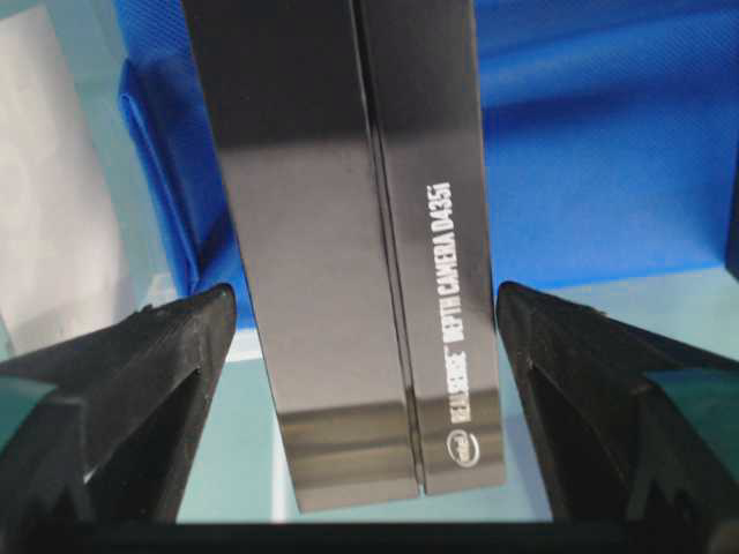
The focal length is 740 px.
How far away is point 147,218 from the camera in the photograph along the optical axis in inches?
10.68

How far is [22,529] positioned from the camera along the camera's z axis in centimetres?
8.4

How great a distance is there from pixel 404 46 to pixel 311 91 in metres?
0.02

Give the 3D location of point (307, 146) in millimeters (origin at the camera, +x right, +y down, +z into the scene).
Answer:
(-10, -25, 144)

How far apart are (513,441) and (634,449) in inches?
9.51

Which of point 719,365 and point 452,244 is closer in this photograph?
point 719,365

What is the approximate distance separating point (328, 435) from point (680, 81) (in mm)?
160

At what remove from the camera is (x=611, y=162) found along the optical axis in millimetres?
247

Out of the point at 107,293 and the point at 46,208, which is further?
the point at 107,293

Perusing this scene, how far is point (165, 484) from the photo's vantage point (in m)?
0.13

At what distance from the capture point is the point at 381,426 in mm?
178

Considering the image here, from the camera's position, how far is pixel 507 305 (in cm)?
15.0

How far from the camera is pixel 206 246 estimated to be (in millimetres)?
250

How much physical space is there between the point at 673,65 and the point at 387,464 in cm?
15.5

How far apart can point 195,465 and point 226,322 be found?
189 mm

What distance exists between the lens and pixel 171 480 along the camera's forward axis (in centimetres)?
12.9

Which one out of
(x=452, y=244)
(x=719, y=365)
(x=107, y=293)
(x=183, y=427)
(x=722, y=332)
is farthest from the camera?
(x=722, y=332)

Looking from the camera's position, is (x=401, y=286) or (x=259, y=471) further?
(x=259, y=471)

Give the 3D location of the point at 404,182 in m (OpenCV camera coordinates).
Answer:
(0.010, -0.018, 0.149)

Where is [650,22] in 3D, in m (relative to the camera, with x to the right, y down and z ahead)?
(0.090, -0.077, 0.225)

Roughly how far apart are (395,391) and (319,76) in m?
0.08

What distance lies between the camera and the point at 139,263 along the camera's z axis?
0.28 m

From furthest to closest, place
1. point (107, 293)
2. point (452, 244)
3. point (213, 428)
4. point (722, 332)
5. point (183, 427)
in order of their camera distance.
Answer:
point (213, 428), point (722, 332), point (107, 293), point (452, 244), point (183, 427)
